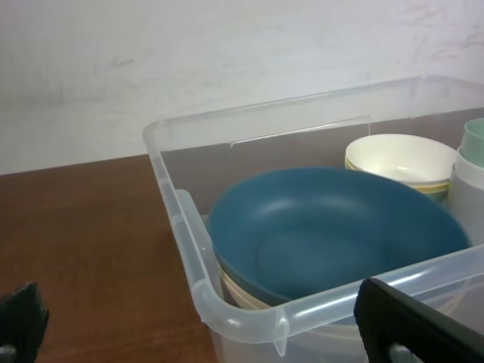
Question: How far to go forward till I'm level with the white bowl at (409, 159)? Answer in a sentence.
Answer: For the fingertips to be even with the white bowl at (409, 159), the arm must advance 30.8 centimeters.

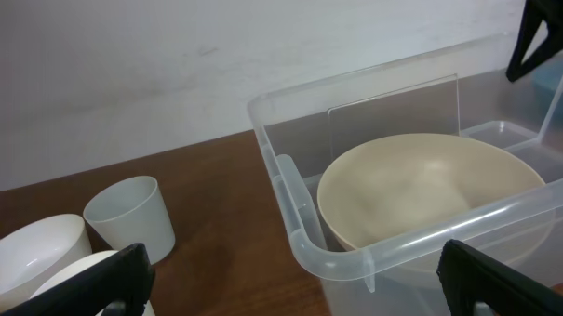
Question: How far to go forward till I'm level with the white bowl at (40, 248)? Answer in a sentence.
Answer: For the fingertips to be even with the white bowl at (40, 248), the arm must advance 20.6 centimeters.

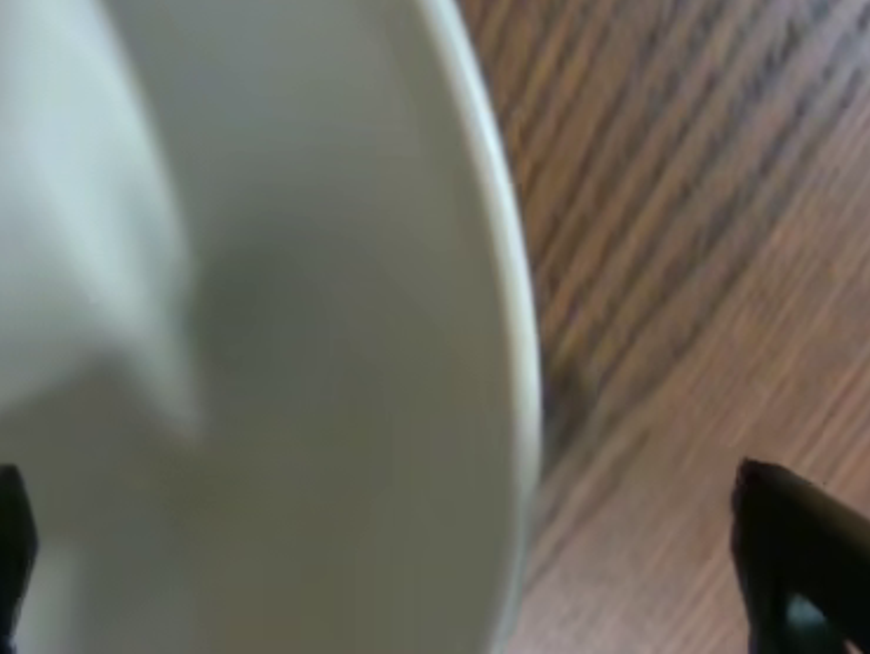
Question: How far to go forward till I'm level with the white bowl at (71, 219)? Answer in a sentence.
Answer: For the fingertips to be even with the white bowl at (71, 219), the arm must advance 2.0 centimeters.

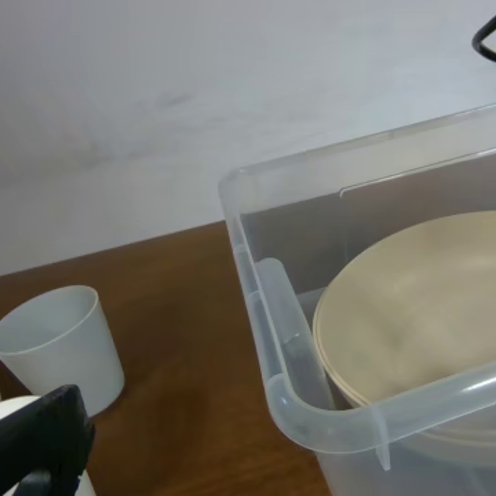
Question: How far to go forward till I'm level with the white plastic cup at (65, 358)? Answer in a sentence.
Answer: For the fingertips to be even with the white plastic cup at (65, 358), the arm must advance 16.9 centimeters.

